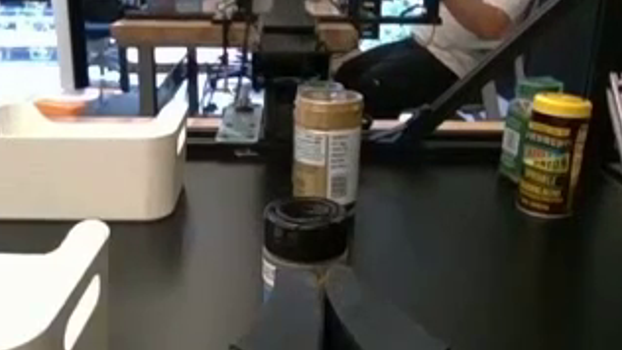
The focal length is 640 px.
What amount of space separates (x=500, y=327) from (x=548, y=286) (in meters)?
0.08

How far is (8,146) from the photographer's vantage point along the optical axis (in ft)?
1.77

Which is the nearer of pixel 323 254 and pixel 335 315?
pixel 335 315

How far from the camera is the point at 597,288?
51.3 centimetres

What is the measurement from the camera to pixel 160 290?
465mm

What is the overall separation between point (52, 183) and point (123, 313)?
18.4 cm

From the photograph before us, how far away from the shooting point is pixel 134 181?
22.35 inches

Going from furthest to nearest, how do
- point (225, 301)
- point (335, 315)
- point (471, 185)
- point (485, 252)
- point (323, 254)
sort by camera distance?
1. point (471, 185)
2. point (485, 252)
3. point (225, 301)
4. point (323, 254)
5. point (335, 315)

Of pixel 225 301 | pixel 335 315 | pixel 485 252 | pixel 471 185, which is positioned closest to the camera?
pixel 335 315

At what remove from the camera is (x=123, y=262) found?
1.647 ft

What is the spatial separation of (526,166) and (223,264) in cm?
33.0

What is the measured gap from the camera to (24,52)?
3.56 m

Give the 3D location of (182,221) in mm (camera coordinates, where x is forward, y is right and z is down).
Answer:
(574, -119, 42)

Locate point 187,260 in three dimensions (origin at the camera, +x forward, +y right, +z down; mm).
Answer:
(508, -100, 69)

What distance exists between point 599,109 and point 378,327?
2.496ft

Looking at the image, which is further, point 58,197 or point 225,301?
point 58,197

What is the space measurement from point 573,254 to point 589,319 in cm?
10.0

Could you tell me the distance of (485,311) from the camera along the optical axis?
0.47m

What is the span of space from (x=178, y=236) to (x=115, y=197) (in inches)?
3.02

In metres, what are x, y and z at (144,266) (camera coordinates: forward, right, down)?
(0.496, -0.133, 0.073)

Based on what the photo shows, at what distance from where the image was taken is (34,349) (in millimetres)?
273

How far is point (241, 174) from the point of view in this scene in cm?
68.3
